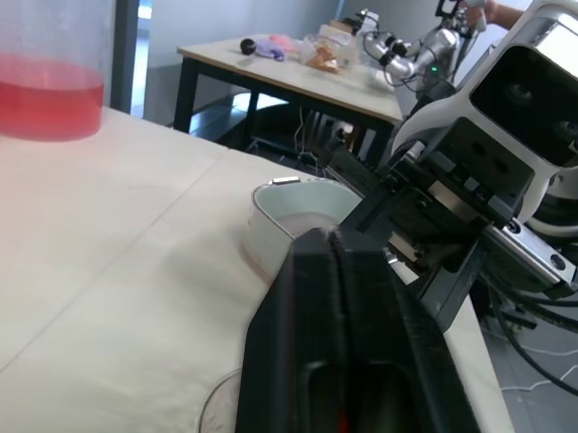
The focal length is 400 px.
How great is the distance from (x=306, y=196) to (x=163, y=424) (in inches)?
11.93

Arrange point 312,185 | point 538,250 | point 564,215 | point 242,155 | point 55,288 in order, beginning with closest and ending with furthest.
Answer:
point 538,250 < point 564,215 < point 55,288 < point 312,185 < point 242,155

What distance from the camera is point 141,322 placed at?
332 mm

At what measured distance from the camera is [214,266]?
0.417 metres

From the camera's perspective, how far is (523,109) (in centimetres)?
13.6

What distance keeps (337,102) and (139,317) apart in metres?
1.062

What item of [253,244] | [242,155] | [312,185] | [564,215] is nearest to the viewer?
[564,215]

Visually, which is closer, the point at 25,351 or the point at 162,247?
the point at 25,351

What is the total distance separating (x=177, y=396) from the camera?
28.5 cm

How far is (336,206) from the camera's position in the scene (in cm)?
50.7

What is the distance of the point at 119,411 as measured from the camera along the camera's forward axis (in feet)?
0.868

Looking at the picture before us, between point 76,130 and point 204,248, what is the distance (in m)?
0.303

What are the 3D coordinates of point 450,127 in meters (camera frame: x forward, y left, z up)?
(0.144, -0.059, 0.032)

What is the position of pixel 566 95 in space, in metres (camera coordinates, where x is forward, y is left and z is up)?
(0.123, -0.088, 0.038)

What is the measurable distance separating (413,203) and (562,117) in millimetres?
55

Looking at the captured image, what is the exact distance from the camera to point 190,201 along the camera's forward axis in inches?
20.26

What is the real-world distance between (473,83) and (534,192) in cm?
4.8

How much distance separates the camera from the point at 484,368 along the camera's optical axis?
40.1cm

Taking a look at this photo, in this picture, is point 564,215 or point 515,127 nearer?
point 515,127

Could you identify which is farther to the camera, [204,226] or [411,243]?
[204,226]

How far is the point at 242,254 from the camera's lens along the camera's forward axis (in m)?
0.446

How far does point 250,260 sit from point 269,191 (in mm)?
79

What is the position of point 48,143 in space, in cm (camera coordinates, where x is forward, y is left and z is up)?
(55.5, 33.8, 10.3)
